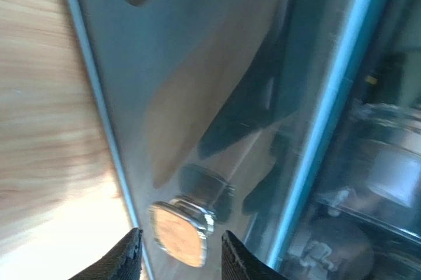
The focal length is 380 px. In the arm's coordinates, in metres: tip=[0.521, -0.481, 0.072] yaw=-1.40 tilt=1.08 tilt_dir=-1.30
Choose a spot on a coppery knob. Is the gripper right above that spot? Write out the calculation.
Coppery knob: at (179, 231)
Spot straight below the gripper: (180, 236)
Gap right in the image ≈ 0.000 m
Gap up in the image ≈ 0.003 m
Image right, in the arm's axes = (cos(yaw), sin(yaw)) = (cos(-1.40), sin(-1.40)) = (0.170, -0.985)
Image up, in the arm's axes = (-sin(yaw), cos(yaw)) = (0.985, 0.170)
Move = gap right × image right + gap up × image up = 0.000 × (0.170, -0.985) + 0.003 × (0.985, 0.170) = (0.003, 0.001) m
Goal = tip + move = (0.521, -0.481) + (0.003, 0.001) = (0.524, -0.480) m
Length of the move = √(0.003² + 0.001²) = 0.003 m
Lined up (within 0.02 m)? 0.003 < 0.02, so yes
